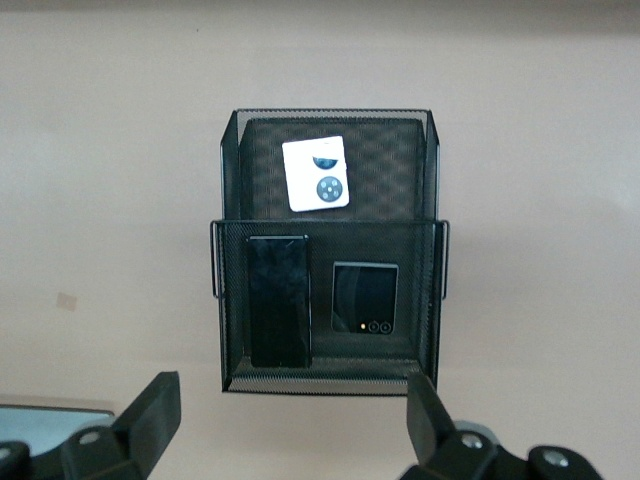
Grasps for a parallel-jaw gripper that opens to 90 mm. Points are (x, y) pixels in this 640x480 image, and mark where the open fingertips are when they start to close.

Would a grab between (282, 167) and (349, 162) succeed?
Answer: Yes

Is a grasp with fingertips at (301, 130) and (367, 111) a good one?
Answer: No

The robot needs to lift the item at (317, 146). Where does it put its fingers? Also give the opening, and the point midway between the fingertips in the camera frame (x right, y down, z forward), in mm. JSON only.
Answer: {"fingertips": [[282, 179], [351, 171]], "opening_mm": 90, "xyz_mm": [-7, -86, 503]}

